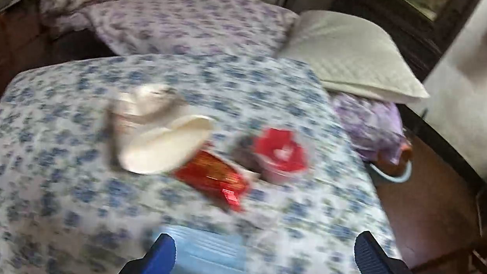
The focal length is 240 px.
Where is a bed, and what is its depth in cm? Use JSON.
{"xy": [171, 14], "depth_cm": 76.6}
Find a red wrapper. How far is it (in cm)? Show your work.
Pixel: (214, 178)
Edges: (187, 162), (243, 195)
Span in pixels = sqrt((243 - 187)^2 + (195 - 162)^2) = 65 px
True span ≈ 5.4 cm
Depth = focal length * true span / span in pixels = 240 * 5.4 / 65 = 19.9 cm
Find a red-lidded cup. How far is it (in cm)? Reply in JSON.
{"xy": [283, 154], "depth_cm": 21.1}
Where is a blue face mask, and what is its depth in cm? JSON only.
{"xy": [210, 267], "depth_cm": 13.9}
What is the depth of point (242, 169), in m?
0.20
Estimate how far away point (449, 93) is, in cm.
110.3
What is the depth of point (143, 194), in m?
0.18
